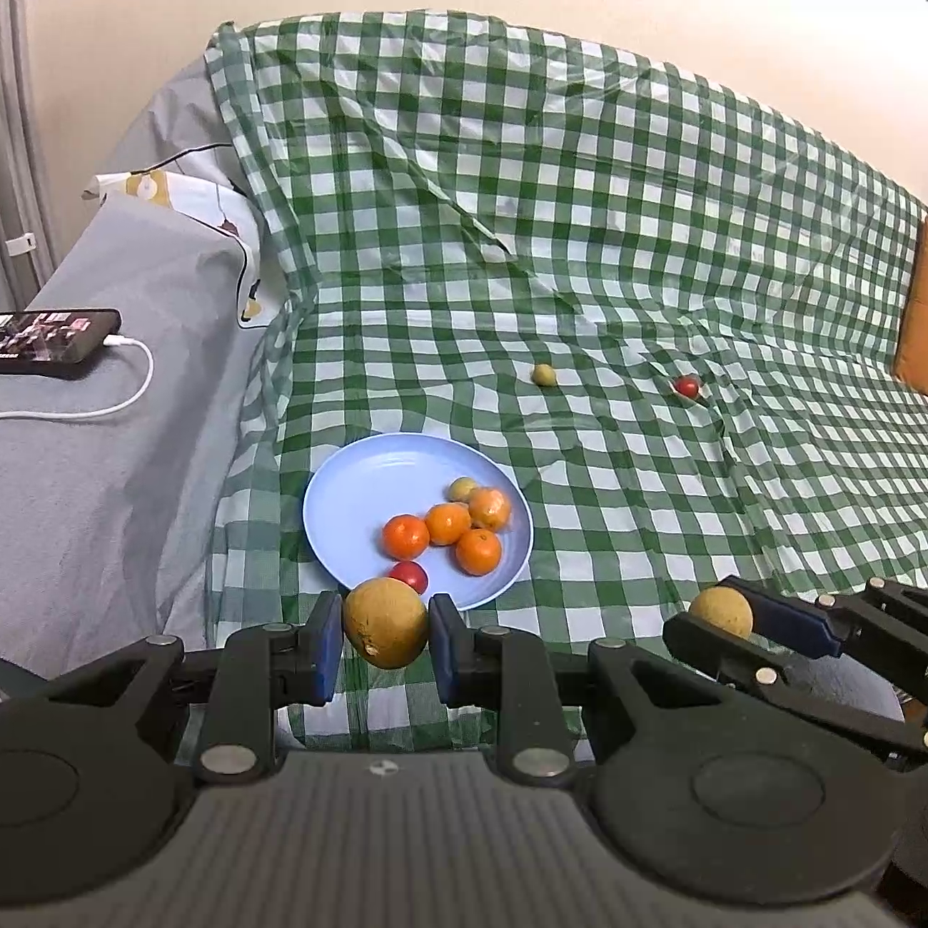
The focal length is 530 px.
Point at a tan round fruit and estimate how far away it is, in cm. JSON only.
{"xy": [385, 613], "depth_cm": 13.2}
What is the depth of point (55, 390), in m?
0.323
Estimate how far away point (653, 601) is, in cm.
42.6
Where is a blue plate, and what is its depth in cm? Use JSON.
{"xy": [376, 478], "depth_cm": 49.4}
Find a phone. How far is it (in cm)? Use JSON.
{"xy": [51, 343], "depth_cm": 33.8}
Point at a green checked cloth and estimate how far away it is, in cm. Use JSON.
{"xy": [480, 198], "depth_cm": 68.7}
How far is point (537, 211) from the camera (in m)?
0.699
